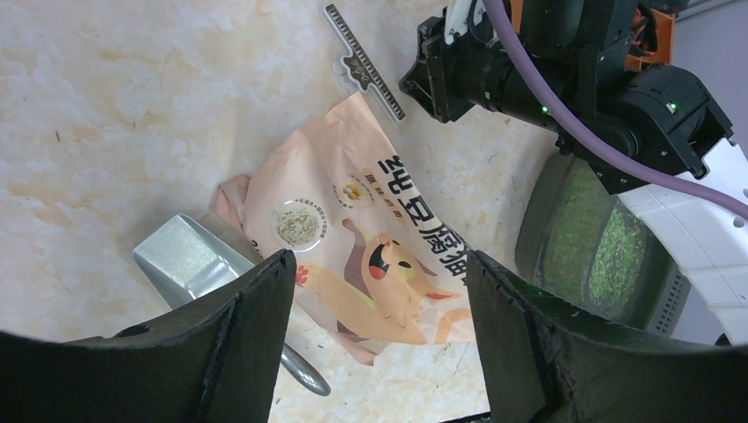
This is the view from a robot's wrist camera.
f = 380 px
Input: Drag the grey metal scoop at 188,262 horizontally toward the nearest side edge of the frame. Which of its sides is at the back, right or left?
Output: right
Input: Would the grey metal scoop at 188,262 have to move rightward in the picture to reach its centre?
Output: yes
